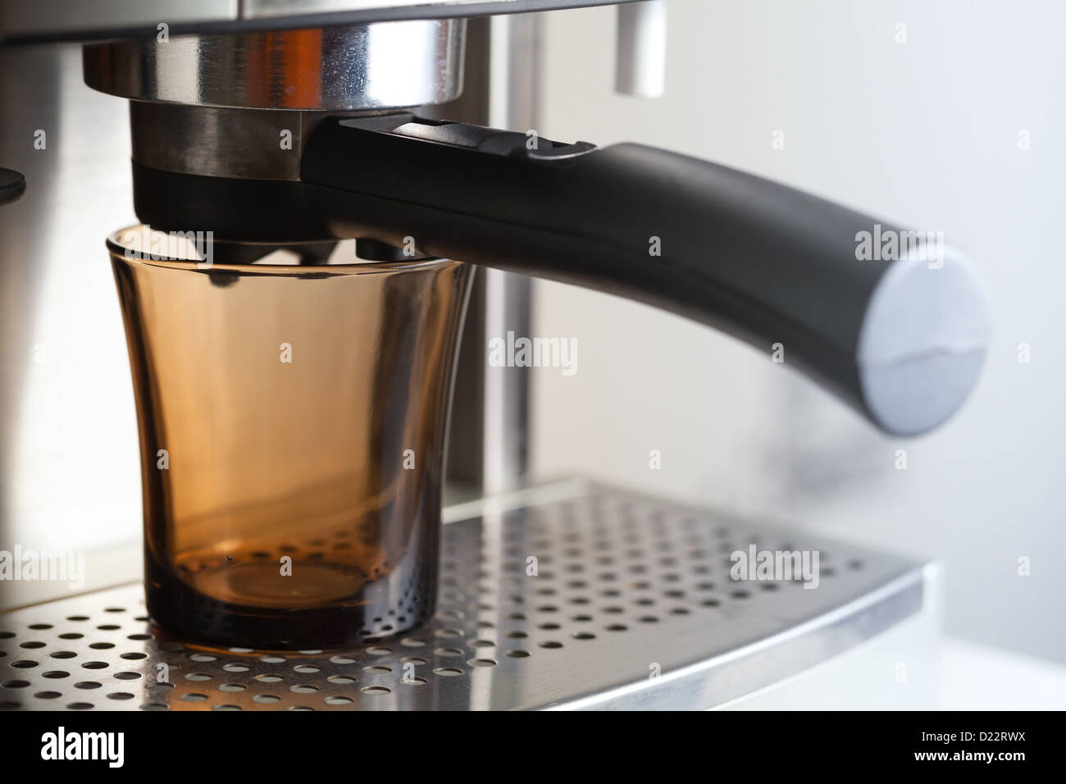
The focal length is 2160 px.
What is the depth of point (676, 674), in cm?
46.6
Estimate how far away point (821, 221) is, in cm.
36.8
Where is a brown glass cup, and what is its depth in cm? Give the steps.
Pixel: (290, 440)
Edges: (274, 255), (306, 645)
Size in the image = √((306 - 274)² + (645 - 255)²) = 391 px
Physical size ≈ 8.2 cm
Depth = focal length × physical size / size in the image = 2160 × 8.2 / 391 = 45.3 cm
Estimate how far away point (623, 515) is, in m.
0.59
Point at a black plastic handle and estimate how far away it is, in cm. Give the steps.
Pixel: (679, 248)
Edges: (312, 142), (983, 339)
Size in the image = √((983 - 312)² + (339 - 142)²) = 699 px
Physical size ≈ 12.1 cm
Depth = focal length × physical size / size in the image = 2160 × 12.1 / 699 = 37.4 cm
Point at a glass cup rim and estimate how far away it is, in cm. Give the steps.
Pixel: (198, 265)
Edges: (107, 245), (453, 262)
Size in the image = √((453 - 107)² + (262 - 245)²) = 346 px
Physical size ≈ 7.1 cm
Depth = focal length × physical size / size in the image = 2160 × 7.1 / 346 = 44.3 cm
